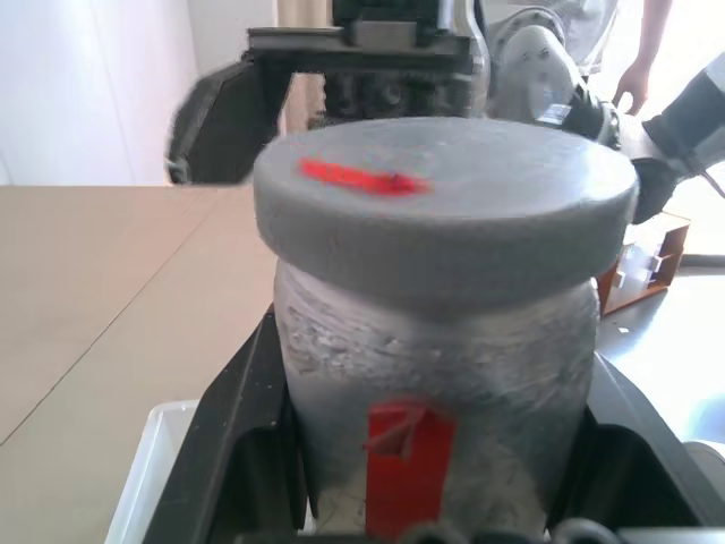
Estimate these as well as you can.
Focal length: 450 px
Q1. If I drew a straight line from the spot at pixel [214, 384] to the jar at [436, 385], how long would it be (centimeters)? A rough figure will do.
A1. 3 centimeters

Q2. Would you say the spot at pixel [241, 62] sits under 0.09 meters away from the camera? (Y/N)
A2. N

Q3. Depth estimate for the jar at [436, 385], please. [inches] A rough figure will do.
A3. 2 inches

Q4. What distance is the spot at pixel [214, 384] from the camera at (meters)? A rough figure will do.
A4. 0.07 meters

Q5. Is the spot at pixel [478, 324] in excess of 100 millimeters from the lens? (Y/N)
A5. N

